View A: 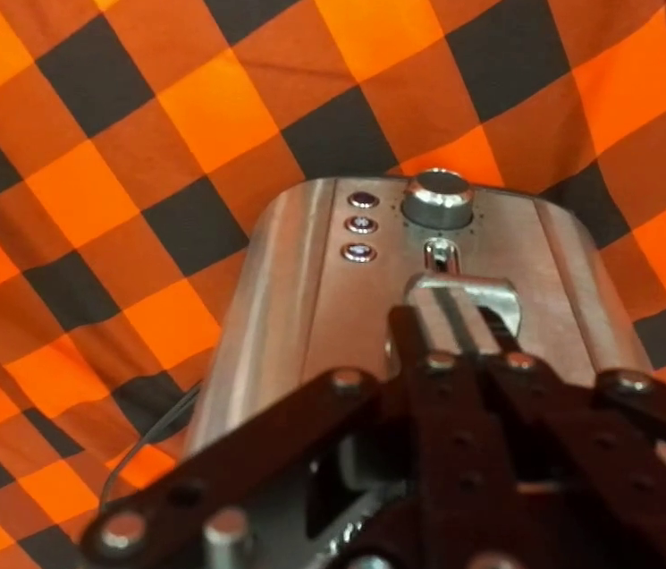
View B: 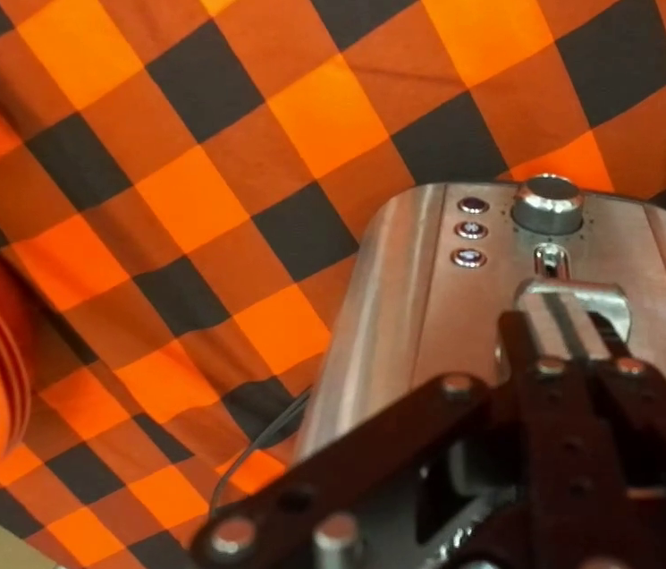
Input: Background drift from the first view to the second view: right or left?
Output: right
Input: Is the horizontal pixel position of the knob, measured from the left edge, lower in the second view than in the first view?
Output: no
